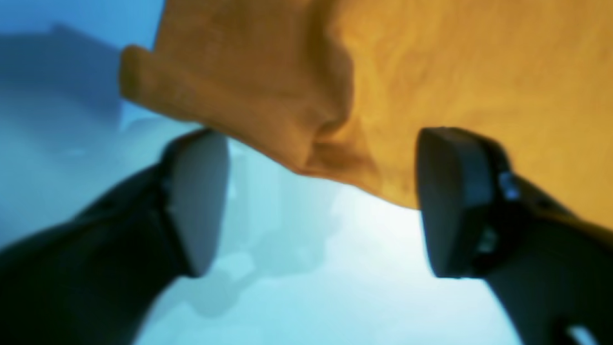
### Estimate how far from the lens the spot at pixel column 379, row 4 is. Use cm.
14.3 centimetres

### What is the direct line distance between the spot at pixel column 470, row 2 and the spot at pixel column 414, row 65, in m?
0.035 metres

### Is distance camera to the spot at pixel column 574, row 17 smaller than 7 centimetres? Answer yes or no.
no

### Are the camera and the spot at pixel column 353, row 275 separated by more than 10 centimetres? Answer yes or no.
yes

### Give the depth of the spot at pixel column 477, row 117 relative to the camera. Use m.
0.169 metres

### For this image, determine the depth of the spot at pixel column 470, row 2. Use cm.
14.9 centimetres

